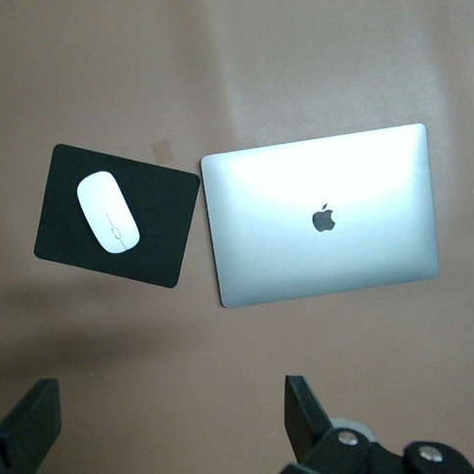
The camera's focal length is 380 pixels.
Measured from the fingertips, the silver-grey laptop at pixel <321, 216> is 406mm away.
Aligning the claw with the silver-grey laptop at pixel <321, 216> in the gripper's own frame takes 176mm to the right and 64mm up.
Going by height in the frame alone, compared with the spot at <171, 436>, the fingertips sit higher.
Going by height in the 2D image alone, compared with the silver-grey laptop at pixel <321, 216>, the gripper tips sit lower.
